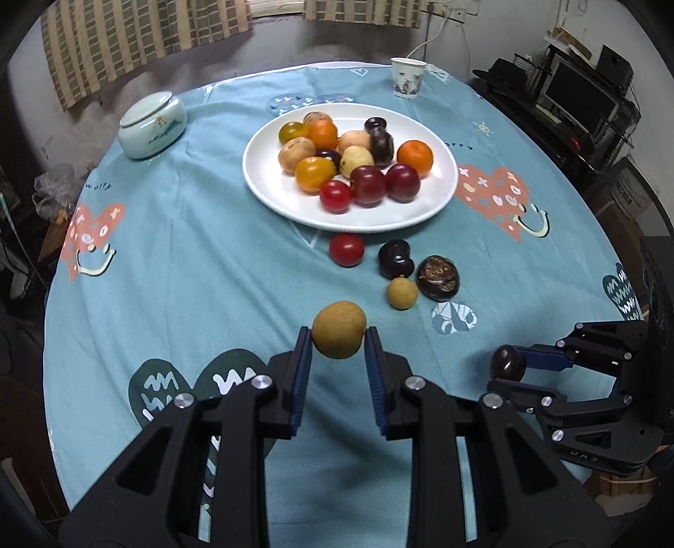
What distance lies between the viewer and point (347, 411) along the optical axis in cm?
17.4

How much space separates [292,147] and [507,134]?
1.375 ft

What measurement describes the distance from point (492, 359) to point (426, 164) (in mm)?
220

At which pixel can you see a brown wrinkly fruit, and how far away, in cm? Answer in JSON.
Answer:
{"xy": [438, 278], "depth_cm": 21.5}

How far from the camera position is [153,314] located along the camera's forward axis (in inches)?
7.94

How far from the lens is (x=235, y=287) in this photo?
0.22 m

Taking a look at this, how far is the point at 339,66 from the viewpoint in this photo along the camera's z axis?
0.50 meters

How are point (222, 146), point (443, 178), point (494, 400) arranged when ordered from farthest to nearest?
1. point (222, 146)
2. point (443, 178)
3. point (494, 400)

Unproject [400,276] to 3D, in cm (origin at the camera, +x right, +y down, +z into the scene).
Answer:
(5.4, 0.7, 21.8)

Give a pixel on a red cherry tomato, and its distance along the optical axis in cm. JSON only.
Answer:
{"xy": [346, 249], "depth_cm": 22.4}

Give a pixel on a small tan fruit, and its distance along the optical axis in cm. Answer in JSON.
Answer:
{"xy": [402, 293], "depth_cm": 20.5}

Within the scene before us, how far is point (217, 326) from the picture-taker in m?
0.20

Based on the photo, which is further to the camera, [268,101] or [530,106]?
[530,106]

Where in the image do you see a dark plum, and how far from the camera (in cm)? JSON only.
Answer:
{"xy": [395, 259], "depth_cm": 22.0}

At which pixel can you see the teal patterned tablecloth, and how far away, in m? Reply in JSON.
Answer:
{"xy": [177, 252], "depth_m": 0.237}

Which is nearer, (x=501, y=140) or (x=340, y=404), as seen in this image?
(x=340, y=404)

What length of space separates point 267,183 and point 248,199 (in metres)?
0.03

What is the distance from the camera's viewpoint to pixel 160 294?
212 mm

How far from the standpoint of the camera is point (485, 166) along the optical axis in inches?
12.88

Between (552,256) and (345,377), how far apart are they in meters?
0.31

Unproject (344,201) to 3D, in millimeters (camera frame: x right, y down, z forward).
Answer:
(8, -64, 246)

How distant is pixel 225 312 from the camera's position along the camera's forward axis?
21.0cm
